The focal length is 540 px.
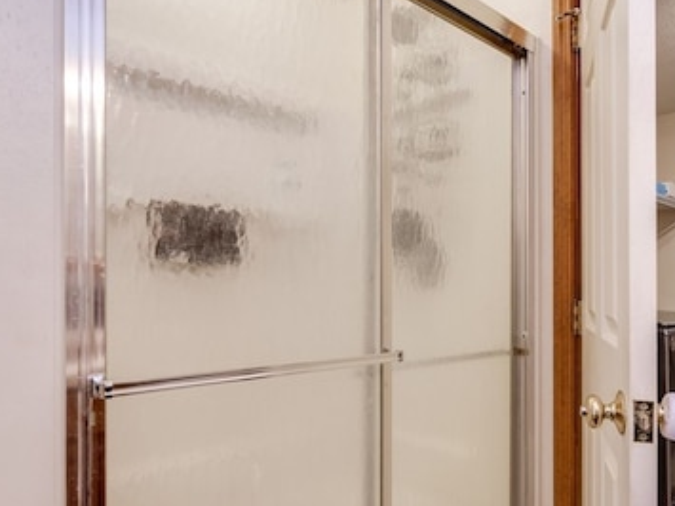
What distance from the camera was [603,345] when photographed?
105cm

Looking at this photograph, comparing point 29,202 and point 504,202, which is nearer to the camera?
point 29,202

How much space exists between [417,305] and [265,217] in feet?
1.62

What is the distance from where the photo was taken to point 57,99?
80 cm

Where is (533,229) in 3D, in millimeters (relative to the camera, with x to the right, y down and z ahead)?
(604, -71, 1595)

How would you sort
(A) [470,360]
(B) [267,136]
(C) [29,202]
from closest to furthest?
(C) [29,202]
(B) [267,136]
(A) [470,360]

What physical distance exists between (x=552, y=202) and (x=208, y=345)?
1103 mm

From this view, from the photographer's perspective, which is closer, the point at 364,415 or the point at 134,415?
the point at 134,415

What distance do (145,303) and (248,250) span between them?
21 centimetres

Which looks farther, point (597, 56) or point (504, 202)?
point (504, 202)

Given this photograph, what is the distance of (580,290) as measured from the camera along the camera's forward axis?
1488 mm

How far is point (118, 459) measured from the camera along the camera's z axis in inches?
33.8

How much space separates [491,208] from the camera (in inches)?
60.8

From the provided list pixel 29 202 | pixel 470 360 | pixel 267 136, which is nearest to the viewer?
pixel 29 202

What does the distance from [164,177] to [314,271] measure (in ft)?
1.13

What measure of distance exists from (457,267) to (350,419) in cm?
53

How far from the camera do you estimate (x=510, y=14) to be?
1.74 m

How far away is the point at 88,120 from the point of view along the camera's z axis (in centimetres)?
82

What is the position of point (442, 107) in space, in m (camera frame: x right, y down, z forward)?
(0.28, -0.38, 1.44)

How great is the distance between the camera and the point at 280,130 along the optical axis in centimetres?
109

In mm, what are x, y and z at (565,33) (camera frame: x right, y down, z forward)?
(667, -634, 1538)

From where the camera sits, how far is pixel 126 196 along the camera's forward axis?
0.88 m

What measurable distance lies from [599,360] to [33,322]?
1050 mm
